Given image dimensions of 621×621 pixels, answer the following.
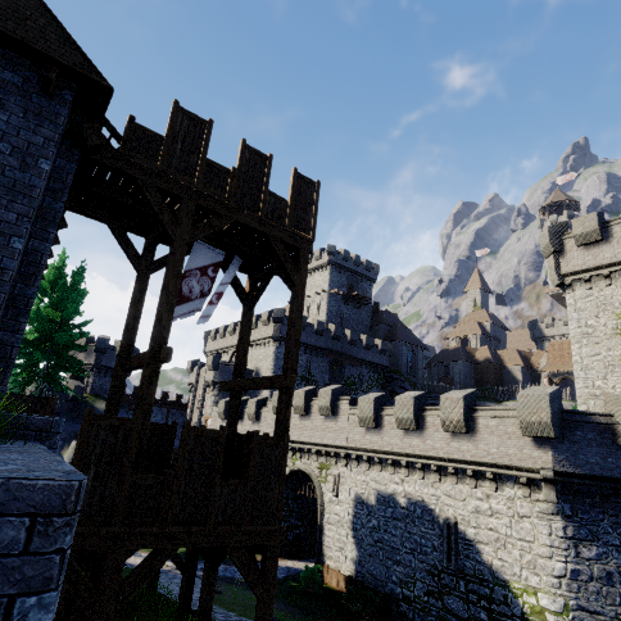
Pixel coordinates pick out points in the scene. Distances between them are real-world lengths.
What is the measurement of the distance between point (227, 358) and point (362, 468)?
35.8 meters

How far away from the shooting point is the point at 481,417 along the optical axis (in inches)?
831

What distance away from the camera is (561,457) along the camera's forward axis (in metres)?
18.4

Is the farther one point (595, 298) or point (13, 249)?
point (595, 298)

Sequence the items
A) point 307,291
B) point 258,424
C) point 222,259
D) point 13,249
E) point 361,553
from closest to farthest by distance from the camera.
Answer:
point 13,249 → point 222,259 → point 361,553 → point 258,424 → point 307,291

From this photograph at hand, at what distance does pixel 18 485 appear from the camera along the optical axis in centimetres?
209

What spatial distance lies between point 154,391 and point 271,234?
18.0 ft

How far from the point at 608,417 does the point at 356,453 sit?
1353 cm

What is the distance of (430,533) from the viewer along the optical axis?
22.1m

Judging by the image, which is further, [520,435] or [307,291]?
[307,291]

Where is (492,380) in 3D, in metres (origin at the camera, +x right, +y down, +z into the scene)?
(28.12, 10.96, 67.22)

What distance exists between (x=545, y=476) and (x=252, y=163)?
1730 centimetres

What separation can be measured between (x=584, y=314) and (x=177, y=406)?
48229 millimetres

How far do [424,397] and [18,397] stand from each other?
78.6ft

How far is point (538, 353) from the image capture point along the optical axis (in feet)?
231

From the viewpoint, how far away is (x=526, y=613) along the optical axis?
17969 millimetres

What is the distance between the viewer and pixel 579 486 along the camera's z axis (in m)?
18.1

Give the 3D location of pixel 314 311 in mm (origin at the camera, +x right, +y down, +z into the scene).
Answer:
(413, 89, 66029)

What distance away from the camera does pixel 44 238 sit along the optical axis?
26.2 feet

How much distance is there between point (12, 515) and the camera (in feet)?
6.72

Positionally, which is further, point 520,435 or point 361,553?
point 361,553

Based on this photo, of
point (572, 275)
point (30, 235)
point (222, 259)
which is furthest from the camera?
point (572, 275)

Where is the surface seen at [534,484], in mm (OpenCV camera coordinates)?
(9745, 7655, 19047)
